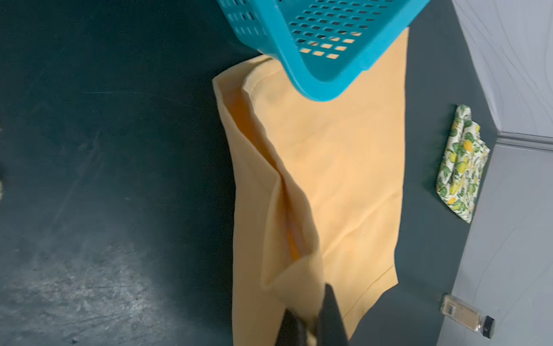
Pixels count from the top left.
pixel [155, 70] depth (centimetres)	22.0
farther object (pixel [232, 76] | pixel [207, 339])	pixel [207, 339]
camera-to-pixel [504, 217] distance (centimetres)	72.9
pixel [187, 193] z distance from camera (centimetres)	25.6
measured depth of pixel [38, 185] (centimetres)	19.8
pixel [5, 210] depth value (centimetres)	19.3
distance from pixel [38, 185] to pixel [232, 76] (centimetres)	14.8
